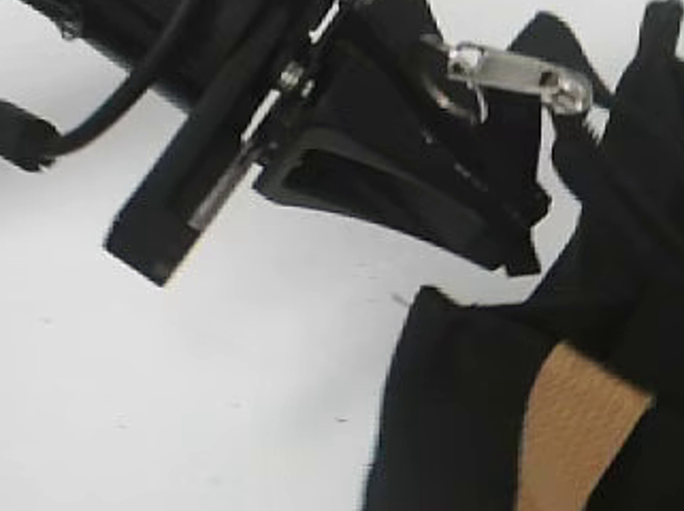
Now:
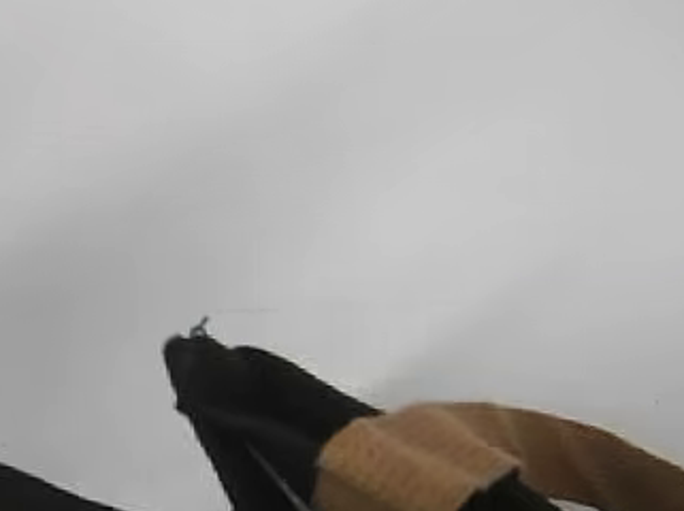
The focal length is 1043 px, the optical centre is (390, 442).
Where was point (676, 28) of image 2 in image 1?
out of view
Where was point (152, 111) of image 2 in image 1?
[523, 2]
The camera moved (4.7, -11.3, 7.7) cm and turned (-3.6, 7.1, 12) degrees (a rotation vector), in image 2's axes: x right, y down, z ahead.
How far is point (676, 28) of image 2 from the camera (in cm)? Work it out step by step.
Match in image 1: out of view, so can't triangulate
Depth by eye: about 41.3 cm
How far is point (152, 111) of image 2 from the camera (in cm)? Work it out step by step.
Match in image 1: (523, 2)
Lens distortion: small
With the camera's turn undone = (523, 2) rotated by (3.6, -7.1, -12) degrees = (292, -81)
Parallax in y = -81 - 111 = -192 px
Pixels from centre = -81 - 442 = -523 px
Depth = (focal length * move down - pixels from centre * move ahead) / parallax = (1043 * (-11.3) - (-523) * 7.7) / (-192) = (-11785.9 - (-4027.1)) / (-192) = -7758.8 / (-192) = 40.4 cm
